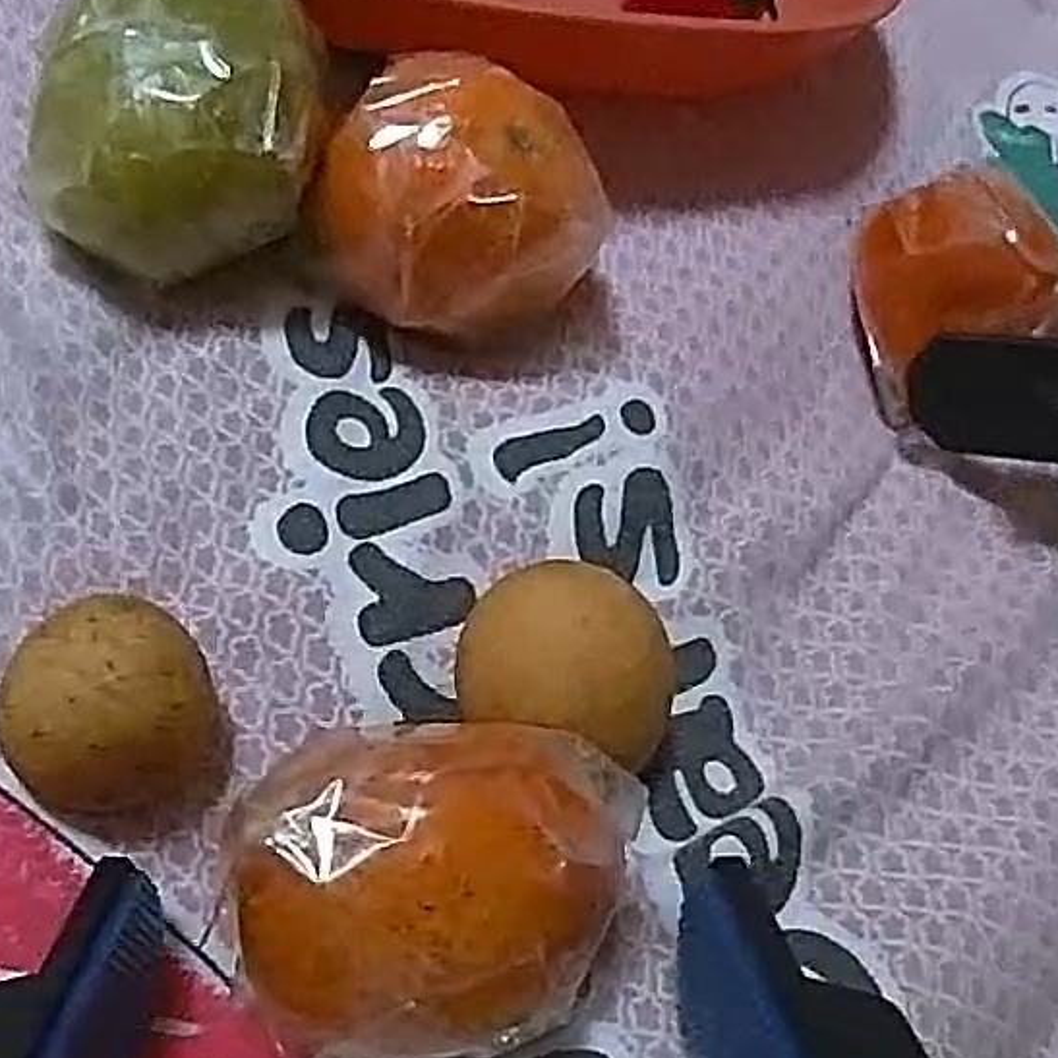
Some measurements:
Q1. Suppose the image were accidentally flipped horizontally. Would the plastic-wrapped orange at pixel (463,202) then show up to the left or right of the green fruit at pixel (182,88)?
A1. Left.

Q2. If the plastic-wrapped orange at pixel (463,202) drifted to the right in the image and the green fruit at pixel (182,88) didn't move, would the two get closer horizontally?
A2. No.

